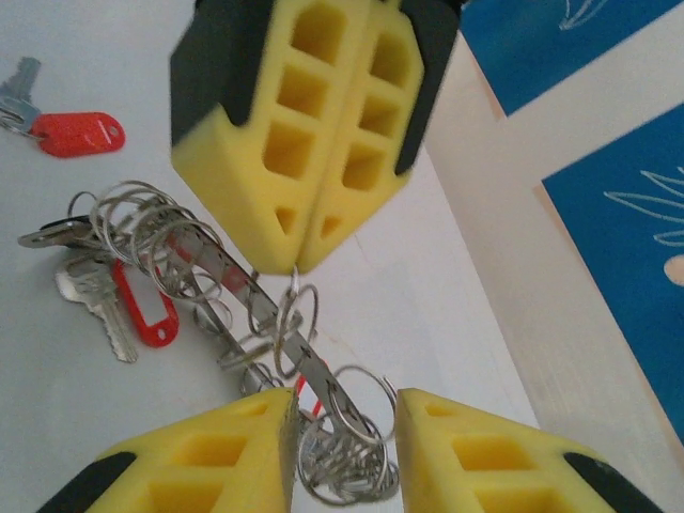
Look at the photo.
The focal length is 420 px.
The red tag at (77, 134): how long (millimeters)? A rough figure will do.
46mm
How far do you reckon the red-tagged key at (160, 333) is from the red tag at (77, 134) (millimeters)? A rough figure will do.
111mm
